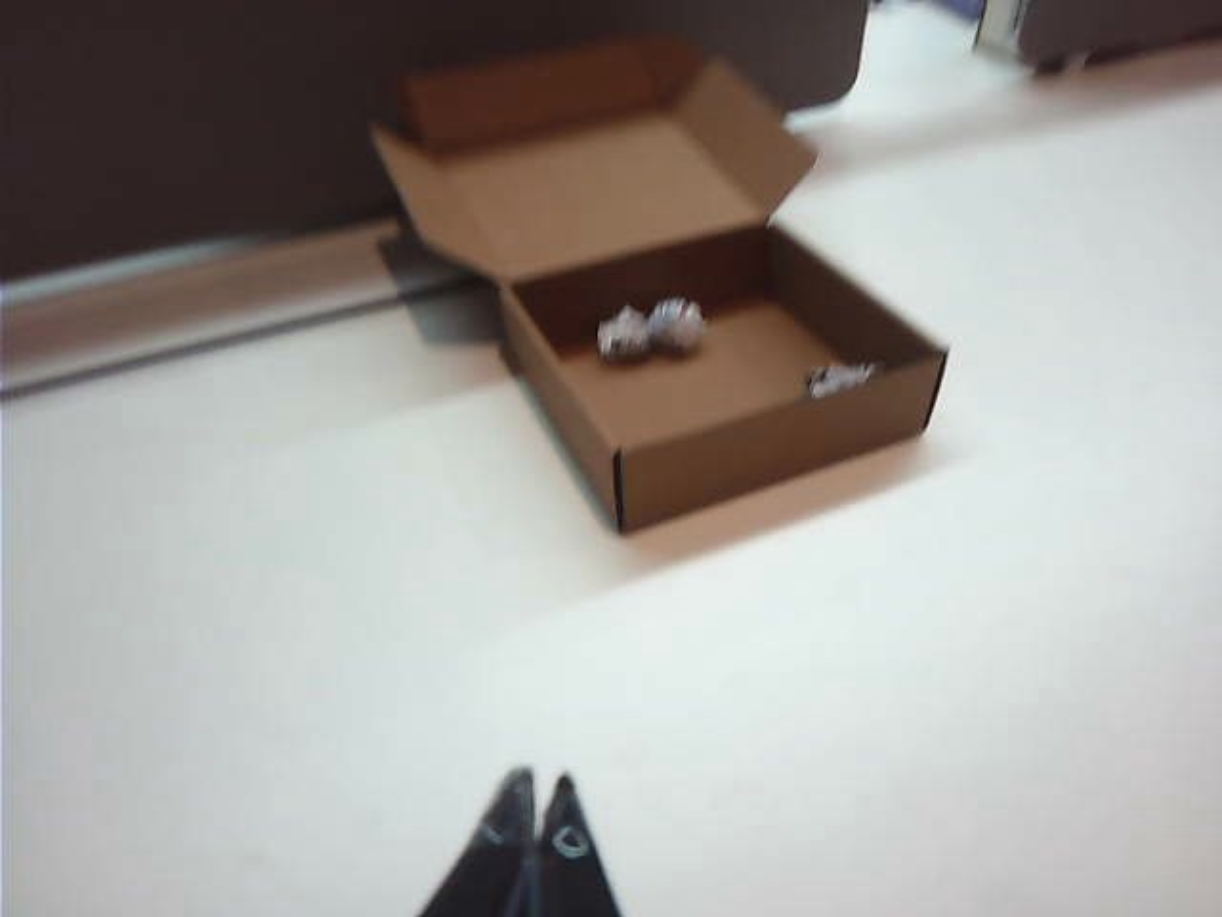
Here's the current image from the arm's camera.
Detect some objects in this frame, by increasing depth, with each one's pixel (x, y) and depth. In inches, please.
crumpled foil ball: [825, 381]; 21.3 in
crumpled foil ball: [627, 337]; 23.0 in
crumpled foil ball: [676, 323]; 23.1 in
brown cardboard box: [583, 182]; 25.6 in

